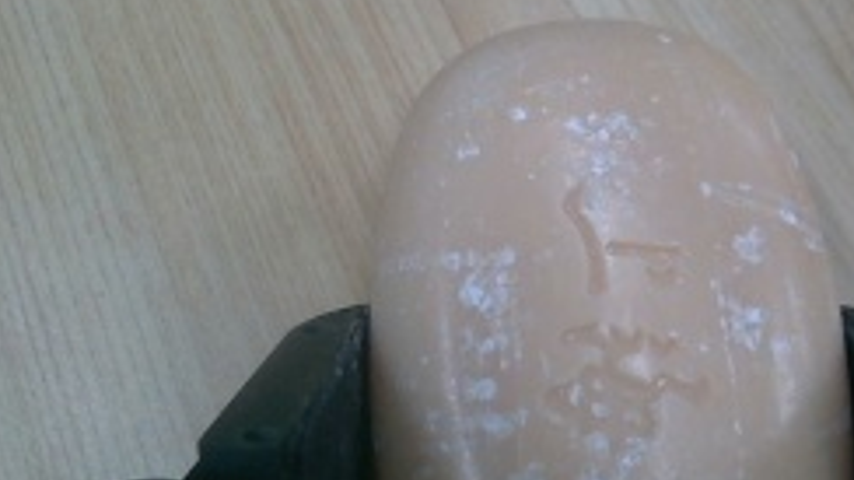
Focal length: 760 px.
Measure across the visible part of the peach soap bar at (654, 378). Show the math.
Real span: about 5.2 cm
Edge pixels: (376, 389), (845, 371)
Span in pixels = sqrt((845 - 376)^2 + (389 - 371)^2) = 469 px
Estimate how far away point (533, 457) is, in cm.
7.5
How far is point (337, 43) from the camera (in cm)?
13.7
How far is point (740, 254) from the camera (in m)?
0.08
